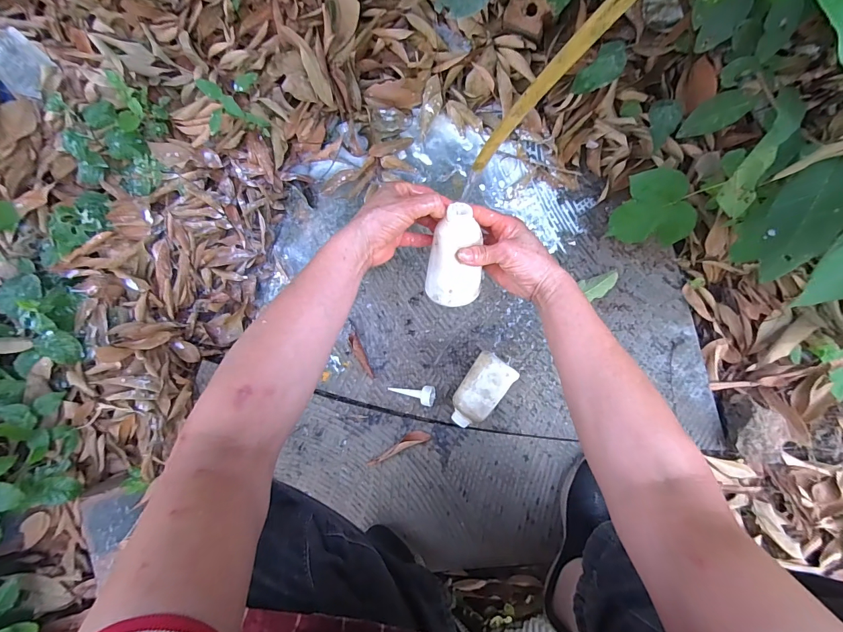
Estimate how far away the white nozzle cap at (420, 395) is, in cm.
58.8
